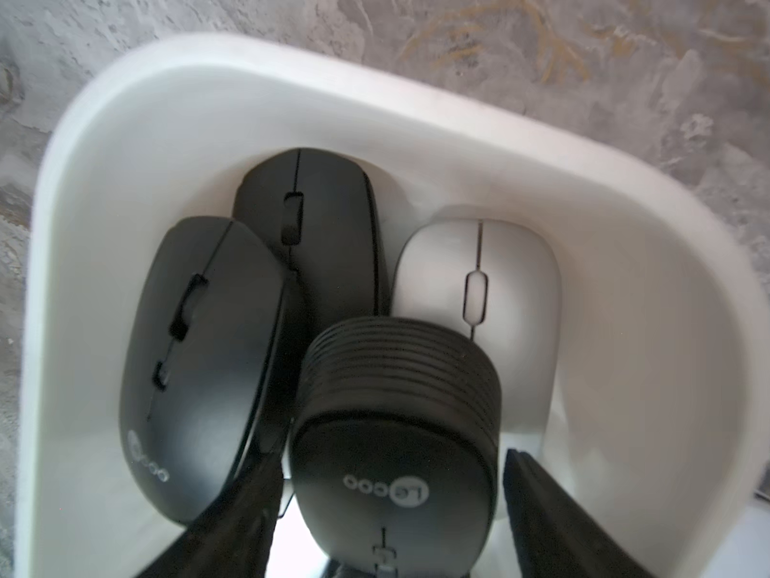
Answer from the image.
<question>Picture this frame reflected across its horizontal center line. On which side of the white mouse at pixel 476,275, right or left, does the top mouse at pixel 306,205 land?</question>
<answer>left</answer>
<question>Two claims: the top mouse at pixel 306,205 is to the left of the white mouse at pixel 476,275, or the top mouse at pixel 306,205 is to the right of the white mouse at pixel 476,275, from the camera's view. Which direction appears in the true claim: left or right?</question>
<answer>left</answer>
